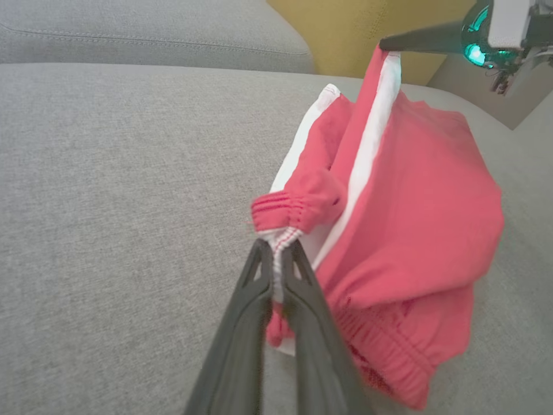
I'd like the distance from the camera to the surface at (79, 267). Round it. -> 13cm.
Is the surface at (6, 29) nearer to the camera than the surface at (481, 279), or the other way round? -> The surface at (481, 279).
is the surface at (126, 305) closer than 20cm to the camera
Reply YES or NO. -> YES.
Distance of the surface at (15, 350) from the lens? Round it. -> 10cm.
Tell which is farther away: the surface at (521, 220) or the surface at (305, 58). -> The surface at (305, 58).
